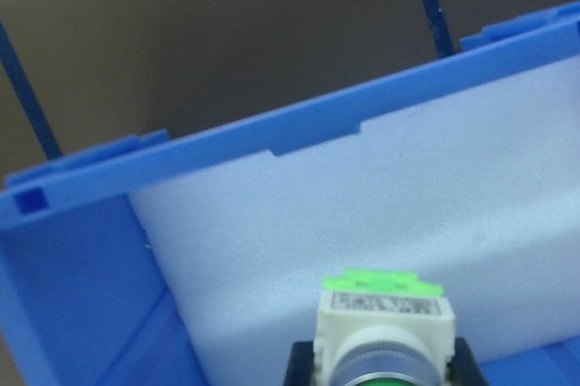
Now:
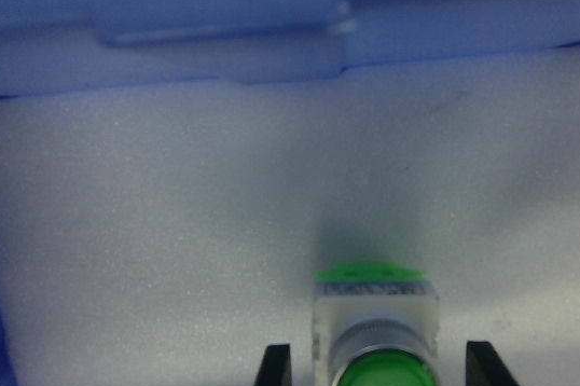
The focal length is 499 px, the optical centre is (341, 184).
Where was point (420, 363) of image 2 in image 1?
moved
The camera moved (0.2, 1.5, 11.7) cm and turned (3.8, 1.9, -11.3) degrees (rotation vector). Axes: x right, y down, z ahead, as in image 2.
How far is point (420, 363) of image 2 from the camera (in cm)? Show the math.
In image 1: it moved, so can't triangulate
Estimated depth ≈ 14.4 cm
